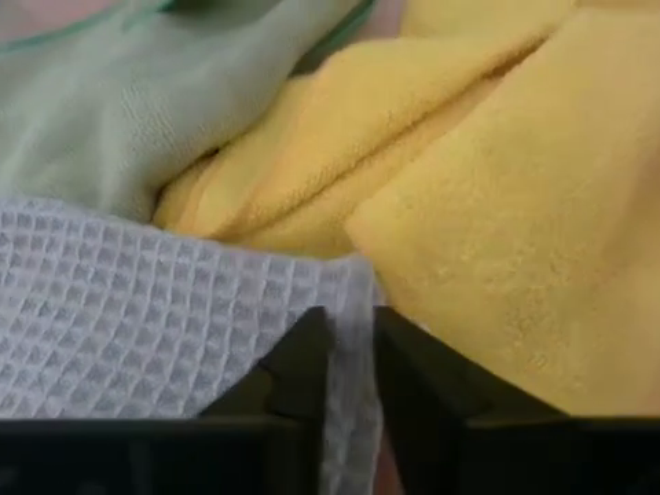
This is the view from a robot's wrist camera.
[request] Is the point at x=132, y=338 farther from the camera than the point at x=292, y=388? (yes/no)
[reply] Yes
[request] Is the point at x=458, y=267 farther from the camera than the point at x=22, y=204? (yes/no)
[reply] No
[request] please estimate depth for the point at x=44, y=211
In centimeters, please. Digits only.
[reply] 13.9
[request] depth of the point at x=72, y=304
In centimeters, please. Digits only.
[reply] 12.3
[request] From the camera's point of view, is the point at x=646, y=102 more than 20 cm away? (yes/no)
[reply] No
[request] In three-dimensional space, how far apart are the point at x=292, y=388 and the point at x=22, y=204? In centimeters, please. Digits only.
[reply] 12.8
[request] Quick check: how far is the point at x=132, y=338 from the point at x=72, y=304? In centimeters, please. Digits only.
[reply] 2.4
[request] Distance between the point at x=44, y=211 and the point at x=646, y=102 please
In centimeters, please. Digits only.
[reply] 18.1
